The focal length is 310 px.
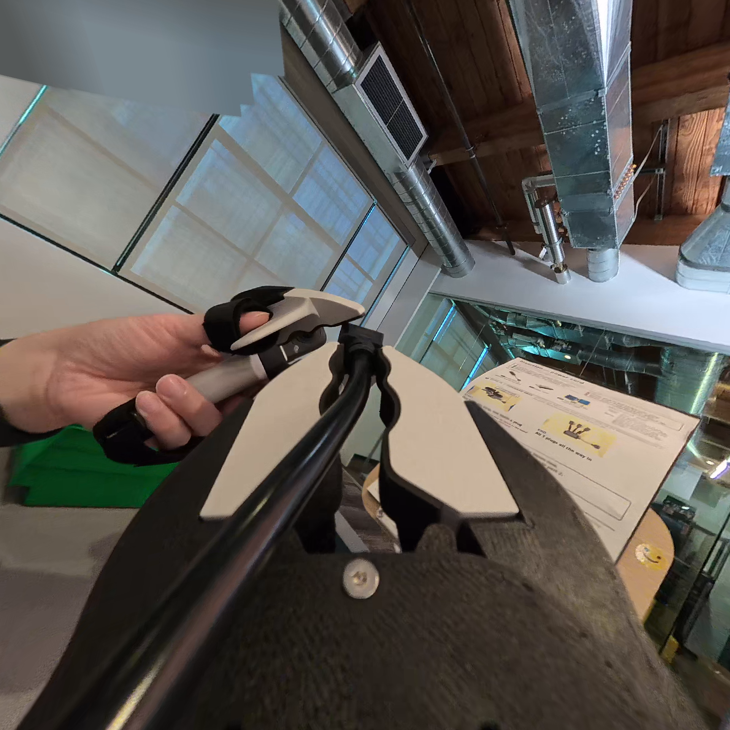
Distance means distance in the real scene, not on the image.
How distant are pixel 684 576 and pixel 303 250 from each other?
18.781 feet

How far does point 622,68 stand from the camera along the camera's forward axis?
4.812ft

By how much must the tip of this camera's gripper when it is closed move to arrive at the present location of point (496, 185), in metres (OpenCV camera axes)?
(1.368, -1.863, 3.042)

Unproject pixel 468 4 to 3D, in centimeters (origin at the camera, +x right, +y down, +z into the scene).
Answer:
(67.2, -233.0, 197.9)

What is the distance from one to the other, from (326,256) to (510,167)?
1.968 metres

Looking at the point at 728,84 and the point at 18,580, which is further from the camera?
the point at 728,84

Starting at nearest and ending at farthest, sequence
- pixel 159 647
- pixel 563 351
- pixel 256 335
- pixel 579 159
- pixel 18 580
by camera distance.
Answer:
pixel 159 647, pixel 256 335, pixel 18 580, pixel 579 159, pixel 563 351

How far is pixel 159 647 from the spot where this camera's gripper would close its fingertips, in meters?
0.116

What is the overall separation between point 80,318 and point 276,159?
78.21 inches

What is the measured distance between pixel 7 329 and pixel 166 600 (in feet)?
9.780

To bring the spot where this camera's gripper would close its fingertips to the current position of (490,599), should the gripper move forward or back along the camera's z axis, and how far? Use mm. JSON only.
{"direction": "back", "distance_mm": 98}

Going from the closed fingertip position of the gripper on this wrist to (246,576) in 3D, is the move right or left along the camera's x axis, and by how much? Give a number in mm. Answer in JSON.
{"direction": "left", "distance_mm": 19}

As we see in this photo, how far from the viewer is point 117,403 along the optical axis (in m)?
0.186

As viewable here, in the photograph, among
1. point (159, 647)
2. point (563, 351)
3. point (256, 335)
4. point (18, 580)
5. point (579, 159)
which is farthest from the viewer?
point (563, 351)

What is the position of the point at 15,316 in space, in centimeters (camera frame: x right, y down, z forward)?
(-225.3, -31.5, 197.2)

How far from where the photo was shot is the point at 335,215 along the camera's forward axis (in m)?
3.191

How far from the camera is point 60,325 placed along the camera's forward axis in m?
2.116

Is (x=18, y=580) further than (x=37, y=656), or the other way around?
(x=18, y=580)

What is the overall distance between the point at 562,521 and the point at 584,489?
415 mm

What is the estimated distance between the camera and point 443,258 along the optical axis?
3461 mm

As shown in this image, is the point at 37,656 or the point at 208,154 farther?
the point at 208,154

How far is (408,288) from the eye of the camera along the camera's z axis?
389.8 centimetres

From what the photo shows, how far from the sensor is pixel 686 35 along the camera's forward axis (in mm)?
1637

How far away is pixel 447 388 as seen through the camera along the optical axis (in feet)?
0.331

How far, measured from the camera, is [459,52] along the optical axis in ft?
7.409

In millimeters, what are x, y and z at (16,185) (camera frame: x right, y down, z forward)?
(-2099, -1080, 1845)

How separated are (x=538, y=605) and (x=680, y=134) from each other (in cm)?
323.6
